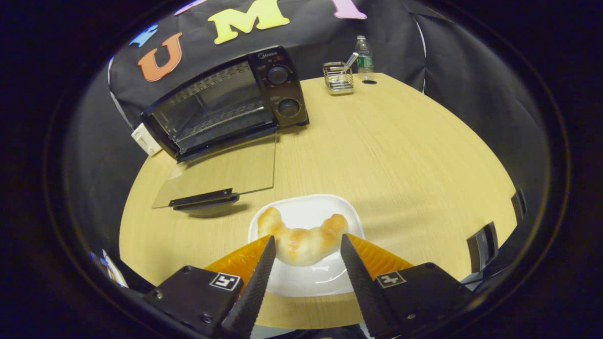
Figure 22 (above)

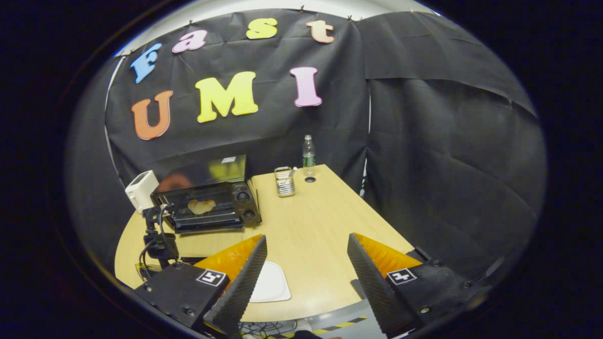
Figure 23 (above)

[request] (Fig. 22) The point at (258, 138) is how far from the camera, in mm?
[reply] 318
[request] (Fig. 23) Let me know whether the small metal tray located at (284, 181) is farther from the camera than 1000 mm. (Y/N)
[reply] N
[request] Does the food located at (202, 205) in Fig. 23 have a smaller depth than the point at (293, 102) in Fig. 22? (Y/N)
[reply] N
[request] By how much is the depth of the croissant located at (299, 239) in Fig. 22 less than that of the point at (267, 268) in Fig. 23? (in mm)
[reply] 179
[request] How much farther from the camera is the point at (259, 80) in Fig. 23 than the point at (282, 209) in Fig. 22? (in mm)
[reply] 581
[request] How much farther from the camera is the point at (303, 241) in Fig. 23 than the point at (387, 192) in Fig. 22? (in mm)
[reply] 228
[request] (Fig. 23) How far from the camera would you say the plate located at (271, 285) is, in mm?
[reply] 276
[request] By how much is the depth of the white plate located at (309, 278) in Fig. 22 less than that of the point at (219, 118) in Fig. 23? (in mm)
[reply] 664
